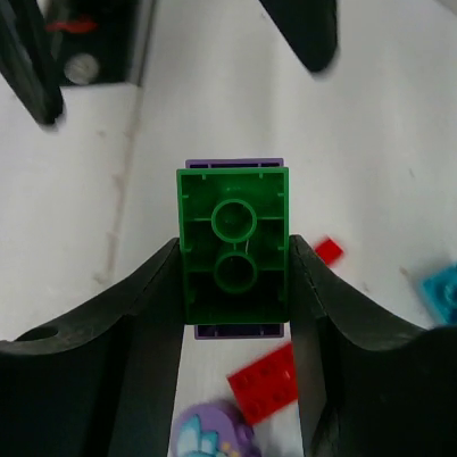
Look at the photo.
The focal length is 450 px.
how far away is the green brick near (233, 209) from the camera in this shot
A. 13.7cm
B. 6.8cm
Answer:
A
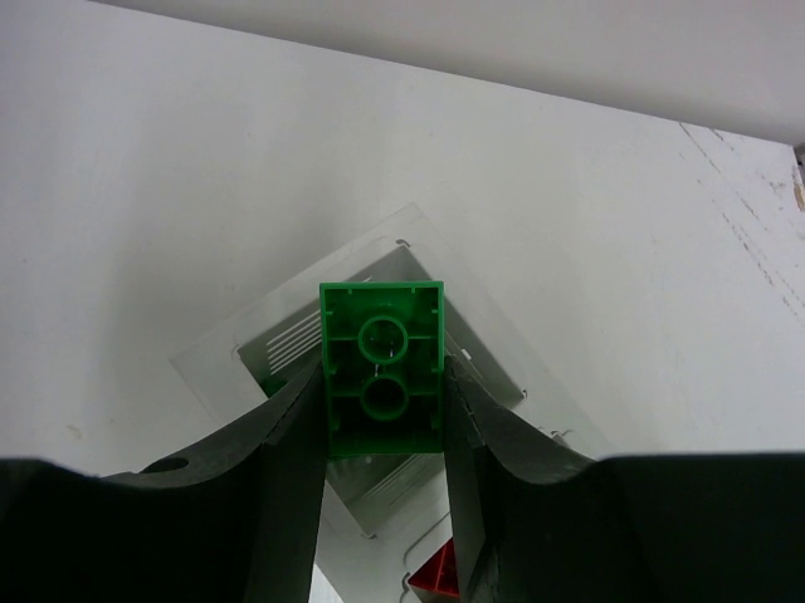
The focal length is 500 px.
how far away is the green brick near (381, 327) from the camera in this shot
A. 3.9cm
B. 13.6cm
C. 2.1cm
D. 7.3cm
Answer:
B
